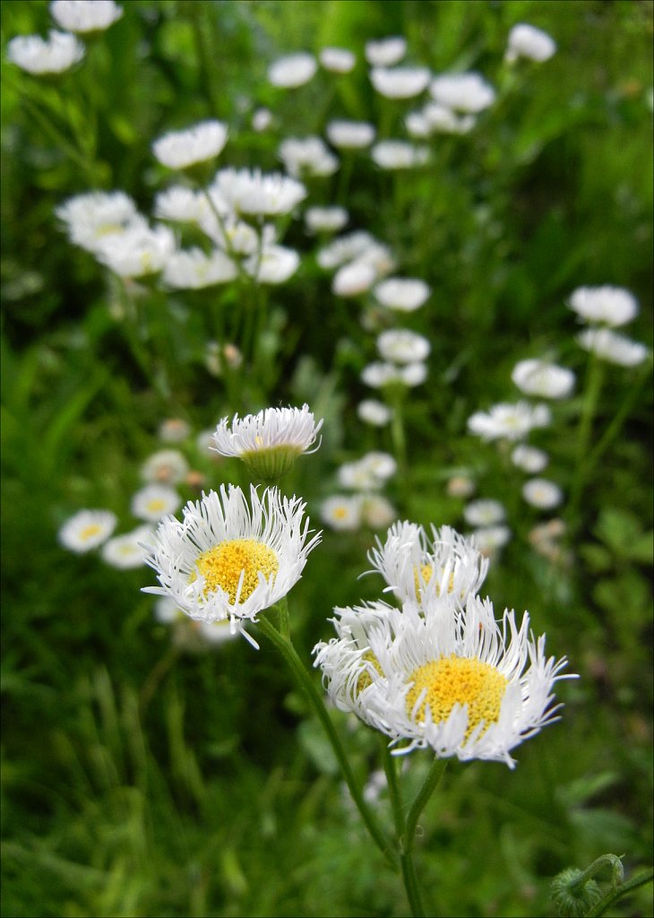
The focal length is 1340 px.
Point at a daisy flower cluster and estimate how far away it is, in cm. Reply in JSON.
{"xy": [438, 655], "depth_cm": 13.7}
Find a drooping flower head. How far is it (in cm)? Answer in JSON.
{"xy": [231, 553], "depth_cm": 14.0}
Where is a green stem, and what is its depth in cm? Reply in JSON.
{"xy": [329, 731], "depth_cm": 13.6}
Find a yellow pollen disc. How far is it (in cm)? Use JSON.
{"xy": [457, 690], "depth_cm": 13.2}
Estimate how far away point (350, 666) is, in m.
0.135
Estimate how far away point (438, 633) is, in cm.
13.6
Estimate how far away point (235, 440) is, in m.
0.143
